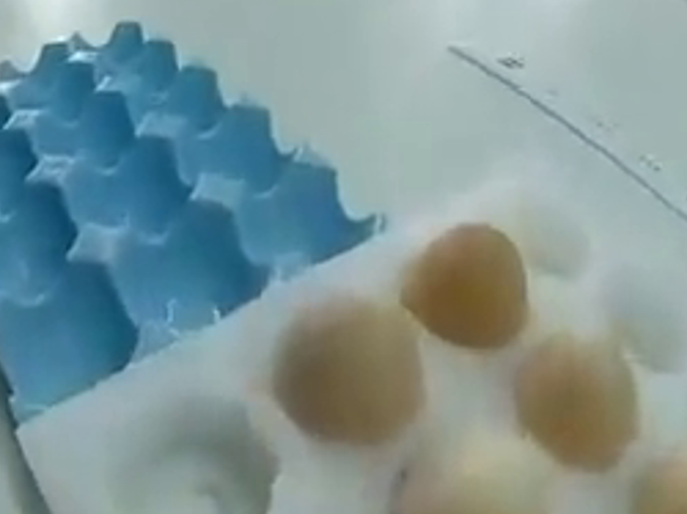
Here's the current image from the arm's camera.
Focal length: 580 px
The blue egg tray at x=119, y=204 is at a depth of 0.218 m.
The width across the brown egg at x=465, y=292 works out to 0.040 m.
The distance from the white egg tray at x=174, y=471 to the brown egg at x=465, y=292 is 0.100 m.
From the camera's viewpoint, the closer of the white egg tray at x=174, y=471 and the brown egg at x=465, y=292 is the white egg tray.
